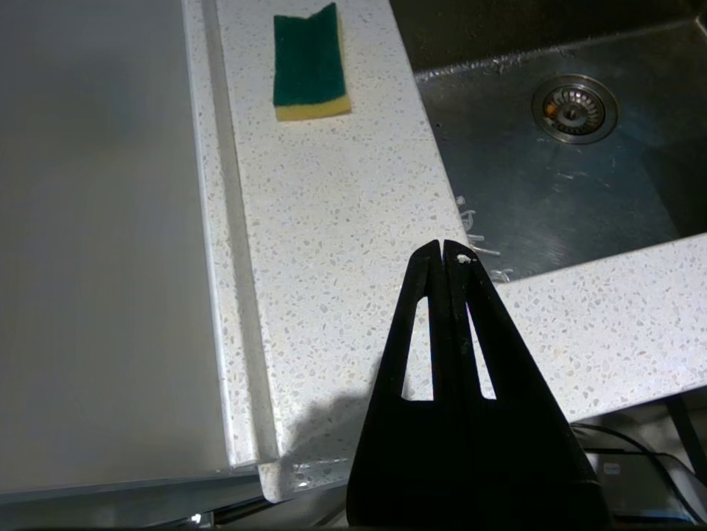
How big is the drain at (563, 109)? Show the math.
Physical size ≈ 11.7 cm
Opposite edges: (532, 109), (616, 109)
Size in pixels = 616 - 532 = 84 px
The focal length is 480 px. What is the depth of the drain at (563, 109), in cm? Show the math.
Depth = focal length * physical size / size in pixels = 480 * 11.7 / 84 = 66.9 cm
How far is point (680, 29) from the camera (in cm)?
71.1
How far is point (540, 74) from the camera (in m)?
0.699
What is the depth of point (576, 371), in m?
0.318
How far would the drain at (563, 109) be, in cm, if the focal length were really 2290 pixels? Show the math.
Depth = focal length * physical size / size in pixels = 2290 * 11.7 / 84 = 319.0 cm
